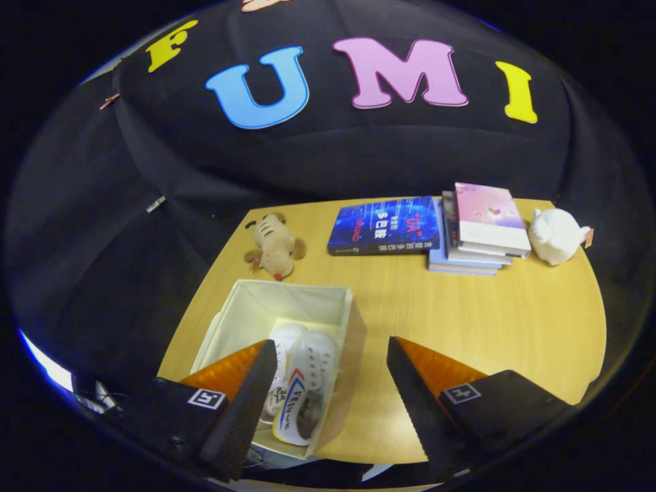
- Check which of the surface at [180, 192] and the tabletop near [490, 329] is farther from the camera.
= surface at [180, 192]
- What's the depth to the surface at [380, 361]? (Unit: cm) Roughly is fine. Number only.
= 34
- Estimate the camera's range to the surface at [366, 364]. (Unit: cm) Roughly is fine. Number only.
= 35
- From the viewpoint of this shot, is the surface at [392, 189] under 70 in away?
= Yes.
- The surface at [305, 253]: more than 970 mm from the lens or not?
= No.
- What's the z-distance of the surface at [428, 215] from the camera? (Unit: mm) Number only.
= 497
